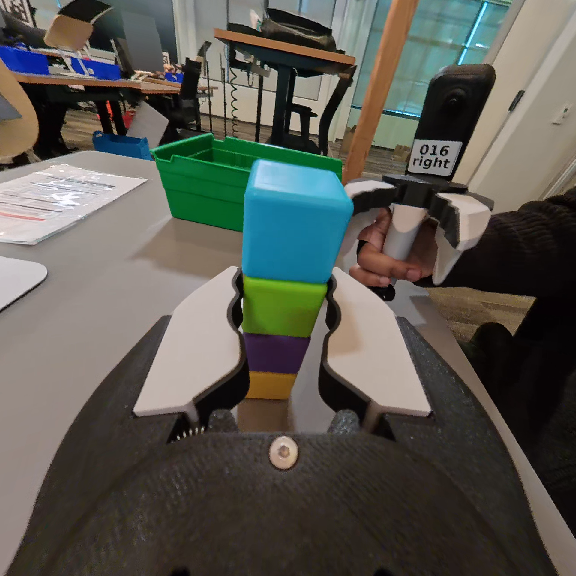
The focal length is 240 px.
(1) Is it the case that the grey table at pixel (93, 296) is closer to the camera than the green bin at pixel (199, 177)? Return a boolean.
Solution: True
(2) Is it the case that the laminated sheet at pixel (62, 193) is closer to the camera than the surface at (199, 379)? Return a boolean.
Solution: False
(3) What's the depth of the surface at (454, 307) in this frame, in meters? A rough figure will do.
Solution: 1.53
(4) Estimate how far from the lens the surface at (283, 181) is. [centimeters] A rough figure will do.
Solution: 9
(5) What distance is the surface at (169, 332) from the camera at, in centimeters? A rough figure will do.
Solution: 8
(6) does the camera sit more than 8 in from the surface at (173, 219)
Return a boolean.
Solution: True
